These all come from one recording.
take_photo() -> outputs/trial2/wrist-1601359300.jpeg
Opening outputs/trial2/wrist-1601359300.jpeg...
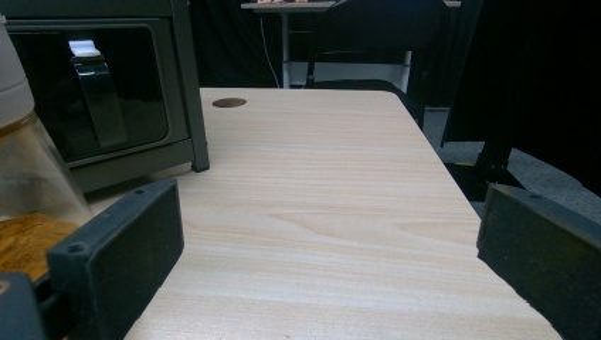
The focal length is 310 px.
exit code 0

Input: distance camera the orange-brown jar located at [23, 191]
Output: 6.5 centimetres
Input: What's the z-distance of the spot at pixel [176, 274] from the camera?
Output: 10.7 centimetres
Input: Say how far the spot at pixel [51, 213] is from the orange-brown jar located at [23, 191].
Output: 0.7 centimetres
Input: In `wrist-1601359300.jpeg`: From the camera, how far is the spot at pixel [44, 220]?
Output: 6.8 centimetres
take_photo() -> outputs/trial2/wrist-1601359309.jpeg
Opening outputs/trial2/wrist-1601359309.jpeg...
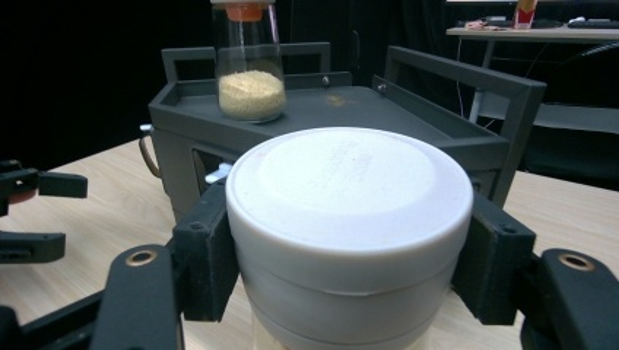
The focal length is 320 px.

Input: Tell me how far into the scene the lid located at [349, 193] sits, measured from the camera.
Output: 6.7 centimetres
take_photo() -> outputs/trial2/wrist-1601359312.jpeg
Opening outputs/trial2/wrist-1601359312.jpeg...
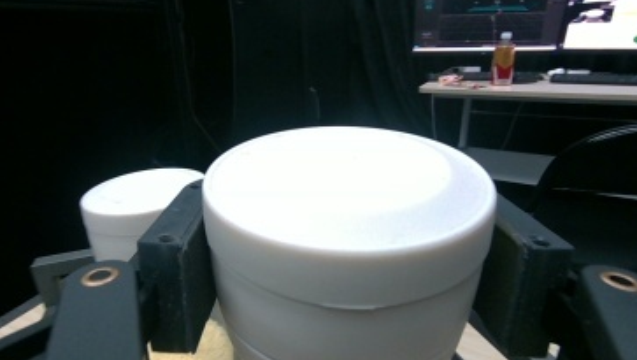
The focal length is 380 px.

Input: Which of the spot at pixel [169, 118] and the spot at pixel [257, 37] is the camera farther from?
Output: the spot at pixel [257, 37]
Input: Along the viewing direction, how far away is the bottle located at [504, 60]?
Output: 147.6 centimetres
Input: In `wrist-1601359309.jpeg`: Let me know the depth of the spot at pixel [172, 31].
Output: 123.7 centimetres
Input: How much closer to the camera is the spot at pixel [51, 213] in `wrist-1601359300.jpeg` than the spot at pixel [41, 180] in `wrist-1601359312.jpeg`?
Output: 93.8 centimetres
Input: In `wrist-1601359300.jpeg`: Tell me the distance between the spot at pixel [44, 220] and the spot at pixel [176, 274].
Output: 4.8 centimetres
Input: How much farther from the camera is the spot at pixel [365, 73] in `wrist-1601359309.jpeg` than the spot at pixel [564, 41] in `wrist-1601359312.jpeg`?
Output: 56.6 centimetres
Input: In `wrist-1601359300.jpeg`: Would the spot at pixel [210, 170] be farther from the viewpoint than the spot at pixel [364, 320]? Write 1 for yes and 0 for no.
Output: 1
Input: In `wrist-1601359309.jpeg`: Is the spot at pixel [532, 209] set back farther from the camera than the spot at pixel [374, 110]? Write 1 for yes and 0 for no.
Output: 1
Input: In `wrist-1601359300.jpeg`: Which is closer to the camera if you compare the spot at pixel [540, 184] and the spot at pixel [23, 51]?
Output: the spot at pixel [23, 51]
